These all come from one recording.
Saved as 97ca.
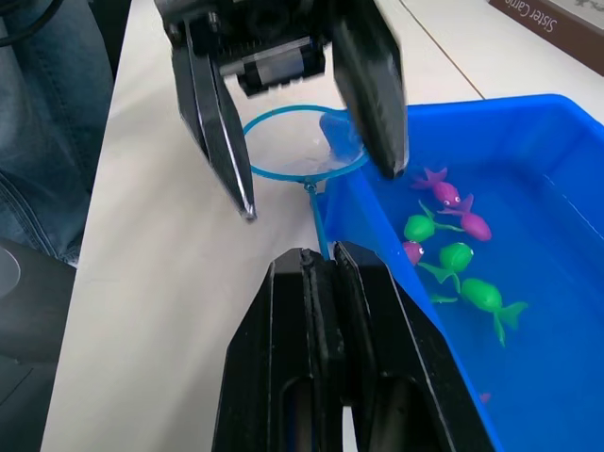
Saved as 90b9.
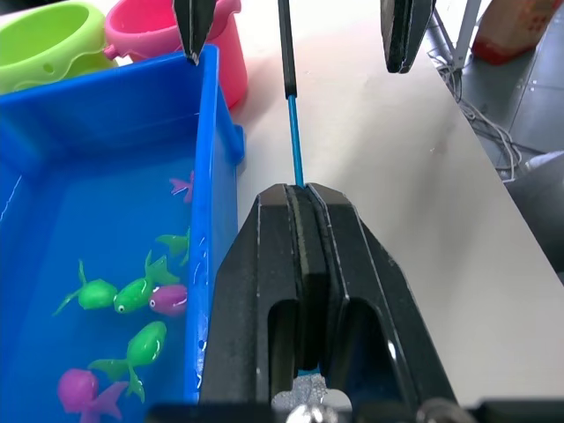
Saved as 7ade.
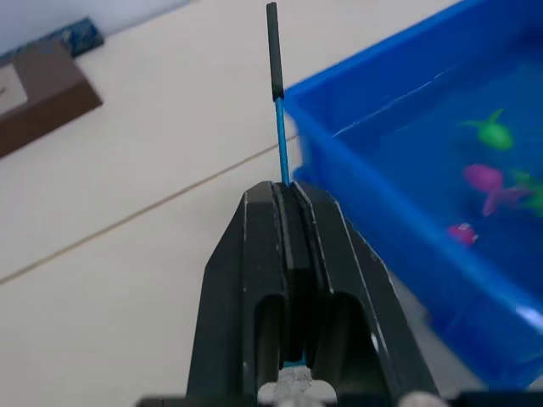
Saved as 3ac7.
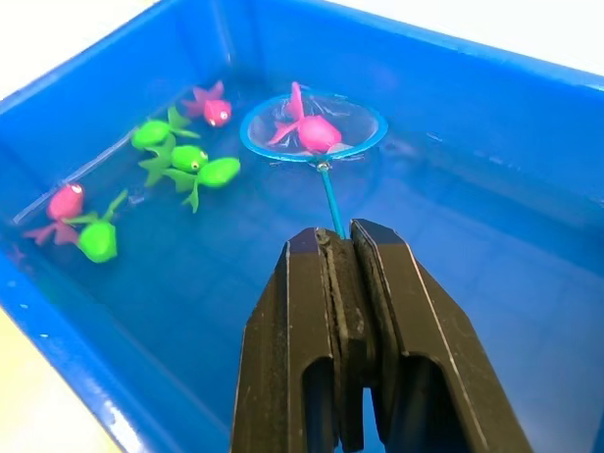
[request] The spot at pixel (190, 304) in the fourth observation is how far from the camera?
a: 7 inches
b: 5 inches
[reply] a
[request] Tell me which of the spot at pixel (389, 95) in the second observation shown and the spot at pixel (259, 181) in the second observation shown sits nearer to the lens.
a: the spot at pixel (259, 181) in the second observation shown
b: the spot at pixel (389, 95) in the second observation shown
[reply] a
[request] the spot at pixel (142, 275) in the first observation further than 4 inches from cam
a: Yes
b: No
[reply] a
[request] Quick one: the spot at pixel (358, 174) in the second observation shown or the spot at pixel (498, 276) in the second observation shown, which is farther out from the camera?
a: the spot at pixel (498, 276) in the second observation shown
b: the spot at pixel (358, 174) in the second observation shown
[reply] b
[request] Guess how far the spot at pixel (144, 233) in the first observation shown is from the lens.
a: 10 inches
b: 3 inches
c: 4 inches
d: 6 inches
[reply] a
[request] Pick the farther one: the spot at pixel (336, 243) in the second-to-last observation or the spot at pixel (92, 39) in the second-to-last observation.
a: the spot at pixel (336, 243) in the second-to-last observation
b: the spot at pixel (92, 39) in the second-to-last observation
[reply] b
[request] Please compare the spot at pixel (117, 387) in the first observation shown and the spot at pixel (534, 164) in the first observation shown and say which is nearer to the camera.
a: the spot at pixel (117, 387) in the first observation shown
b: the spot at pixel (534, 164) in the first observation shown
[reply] a
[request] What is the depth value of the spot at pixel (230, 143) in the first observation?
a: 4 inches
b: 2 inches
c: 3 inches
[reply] a
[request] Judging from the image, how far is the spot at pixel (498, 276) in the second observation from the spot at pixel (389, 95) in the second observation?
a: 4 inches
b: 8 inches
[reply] b
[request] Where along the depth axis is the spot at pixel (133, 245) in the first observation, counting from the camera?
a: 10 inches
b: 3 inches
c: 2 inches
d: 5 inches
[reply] a
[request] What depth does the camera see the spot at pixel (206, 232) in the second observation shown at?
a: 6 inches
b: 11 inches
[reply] a
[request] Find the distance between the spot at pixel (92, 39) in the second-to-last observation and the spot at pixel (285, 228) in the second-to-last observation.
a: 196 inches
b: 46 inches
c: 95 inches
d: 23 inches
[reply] d
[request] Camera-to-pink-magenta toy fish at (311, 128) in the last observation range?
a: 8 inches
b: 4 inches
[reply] a
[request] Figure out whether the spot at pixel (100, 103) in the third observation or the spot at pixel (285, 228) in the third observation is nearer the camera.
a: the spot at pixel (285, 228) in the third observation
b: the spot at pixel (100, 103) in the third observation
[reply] a
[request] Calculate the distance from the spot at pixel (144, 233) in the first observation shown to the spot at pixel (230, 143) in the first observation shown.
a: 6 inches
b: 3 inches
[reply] a
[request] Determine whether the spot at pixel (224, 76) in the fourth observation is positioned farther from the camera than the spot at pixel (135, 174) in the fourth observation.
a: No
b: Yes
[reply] b
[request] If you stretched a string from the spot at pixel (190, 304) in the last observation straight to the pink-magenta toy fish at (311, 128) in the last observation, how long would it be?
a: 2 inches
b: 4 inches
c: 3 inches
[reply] b
